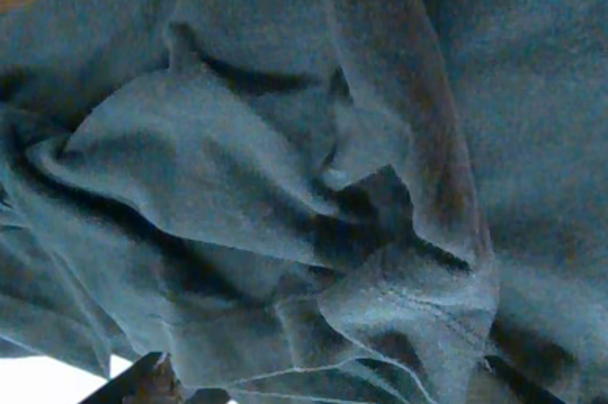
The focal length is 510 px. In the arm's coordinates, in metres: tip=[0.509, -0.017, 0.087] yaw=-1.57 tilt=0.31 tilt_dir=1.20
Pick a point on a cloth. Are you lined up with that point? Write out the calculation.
Cloth: pixel (206, 163)
Where the gripper would land: (392, 227)
Offset right in the image ≈ -0.064 m
Offset up in the image ≈ 0.018 m
Image right, in the arm's axes = (cos(yaw), sin(yaw)) = (cos(-1.57), sin(-1.57)) = (0.001, -1.000)
Image up, in the arm's axes = (-sin(yaw), cos(yaw)) = (1.000, 0.001)
Move = offset right · image right + offset up · image up = -0.064 · (0.001, -1.000) + 0.018 · (1.000, 0.001) = (0.018, 0.064) m
Target = tip + move = (0.509, -0.017) + (0.018, 0.064) = (0.527, 0.047) m
Distance to move = √(0.018² + 0.064²) = 0.066 m
Lined up (within 0.02 m)? 0.066 ≥ 0.02, so no
